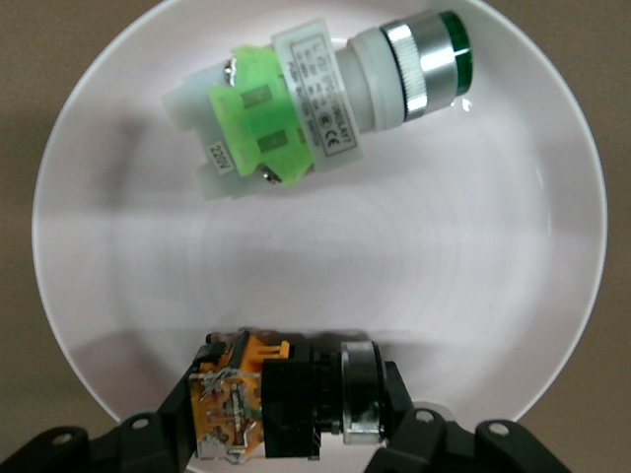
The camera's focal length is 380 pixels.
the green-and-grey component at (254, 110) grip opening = 19 millimeters
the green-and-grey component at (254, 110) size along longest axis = 34 millimeters
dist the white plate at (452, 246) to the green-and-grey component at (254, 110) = 86 millimeters
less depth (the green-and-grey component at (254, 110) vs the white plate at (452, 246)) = the green-and-grey component
